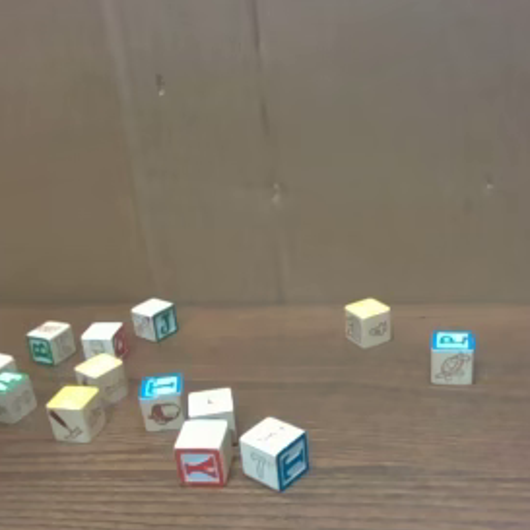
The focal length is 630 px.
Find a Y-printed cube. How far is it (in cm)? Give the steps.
Location: (274, 439)
Endpoints: (274, 418), (274, 488)
Size in pixels = 488 - 418 = 70 px
Real size ≈ 4.3 cm
Depth = focal length × real size / size in pixels = 630 × 4.3 / 70 = 38.7 cm
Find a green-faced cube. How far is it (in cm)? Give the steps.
Location: (8, 397)
Endpoints: (0, 372), (13, 421)
Size in pixels = √((13 - 0)² + (421 - 372)²) = 51 px
Real size ≈ 4.1 cm
Depth = focal length × real size / size in pixels = 630 × 4.1 / 51 = 50.6 cm
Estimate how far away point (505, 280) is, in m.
0.582
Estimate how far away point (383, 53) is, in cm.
52.7
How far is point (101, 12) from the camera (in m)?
0.582
